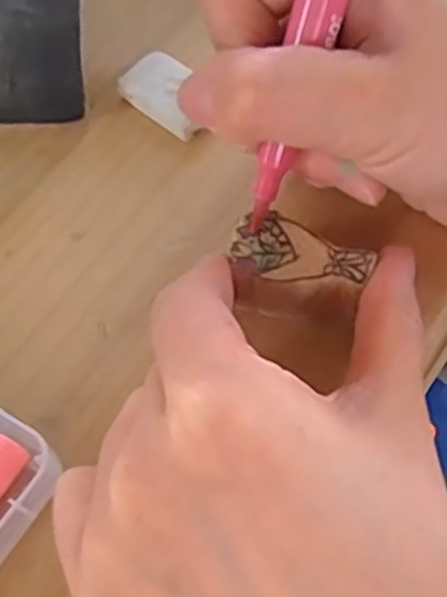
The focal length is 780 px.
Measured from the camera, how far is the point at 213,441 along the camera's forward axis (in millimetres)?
148

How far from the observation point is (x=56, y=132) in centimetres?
26.4

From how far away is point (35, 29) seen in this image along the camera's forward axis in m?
0.254

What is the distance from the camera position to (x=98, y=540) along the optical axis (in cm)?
16.0

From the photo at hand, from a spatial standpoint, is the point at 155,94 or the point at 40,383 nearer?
the point at 40,383

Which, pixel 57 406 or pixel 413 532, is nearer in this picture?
pixel 413 532

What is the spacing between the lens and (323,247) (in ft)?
0.684

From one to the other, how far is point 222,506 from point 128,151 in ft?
0.468

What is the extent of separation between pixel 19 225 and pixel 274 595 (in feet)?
0.483

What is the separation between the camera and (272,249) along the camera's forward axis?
0.210 metres

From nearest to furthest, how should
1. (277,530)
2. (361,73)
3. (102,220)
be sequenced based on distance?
(277,530)
(361,73)
(102,220)

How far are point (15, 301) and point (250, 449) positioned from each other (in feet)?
0.373

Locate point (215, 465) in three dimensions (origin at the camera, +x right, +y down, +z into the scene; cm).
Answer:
(-0.2, 3.2, 14.8)

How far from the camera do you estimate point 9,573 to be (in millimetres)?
197

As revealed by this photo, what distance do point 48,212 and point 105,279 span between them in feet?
0.103

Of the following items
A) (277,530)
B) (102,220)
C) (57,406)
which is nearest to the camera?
(277,530)

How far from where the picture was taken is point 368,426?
16.8 cm

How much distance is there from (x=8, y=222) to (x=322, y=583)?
0.155 meters

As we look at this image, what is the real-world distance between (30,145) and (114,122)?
0.093 feet

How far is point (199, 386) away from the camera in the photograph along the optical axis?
0.151 meters

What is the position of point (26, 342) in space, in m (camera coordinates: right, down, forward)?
(-0.057, 0.013, 0.229)

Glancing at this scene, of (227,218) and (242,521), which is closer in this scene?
(242,521)

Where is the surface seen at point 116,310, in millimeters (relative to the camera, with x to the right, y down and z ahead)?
(-31, 4, 231)
